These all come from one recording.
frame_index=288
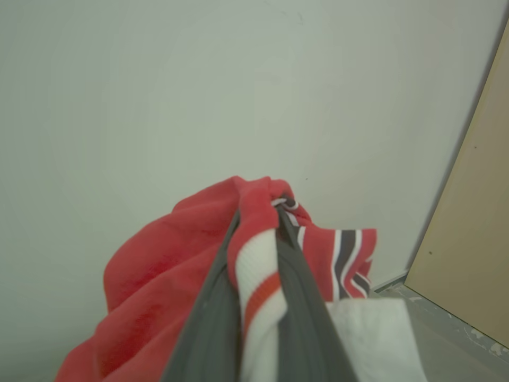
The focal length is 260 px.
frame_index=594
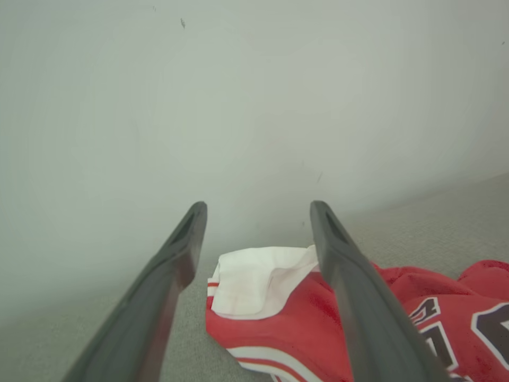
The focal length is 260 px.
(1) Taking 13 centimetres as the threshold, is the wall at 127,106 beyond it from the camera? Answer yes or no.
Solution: yes
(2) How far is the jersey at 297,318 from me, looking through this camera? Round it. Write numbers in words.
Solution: twenty centimetres
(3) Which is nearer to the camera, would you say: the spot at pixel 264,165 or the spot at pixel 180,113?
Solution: the spot at pixel 180,113
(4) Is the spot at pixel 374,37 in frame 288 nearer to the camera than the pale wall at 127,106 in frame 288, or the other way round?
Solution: the pale wall at 127,106 in frame 288
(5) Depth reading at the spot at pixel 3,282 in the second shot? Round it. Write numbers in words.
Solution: thirty-five centimetres
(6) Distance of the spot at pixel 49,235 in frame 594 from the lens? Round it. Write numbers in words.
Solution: thirty-five centimetres
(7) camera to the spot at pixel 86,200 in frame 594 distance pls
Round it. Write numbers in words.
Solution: thirty-five centimetres
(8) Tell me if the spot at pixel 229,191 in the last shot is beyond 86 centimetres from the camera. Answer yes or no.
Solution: no
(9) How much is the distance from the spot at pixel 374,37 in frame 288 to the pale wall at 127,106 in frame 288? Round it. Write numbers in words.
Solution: fifty-seven centimetres
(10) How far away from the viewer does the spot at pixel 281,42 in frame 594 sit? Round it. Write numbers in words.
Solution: thirty-four centimetres
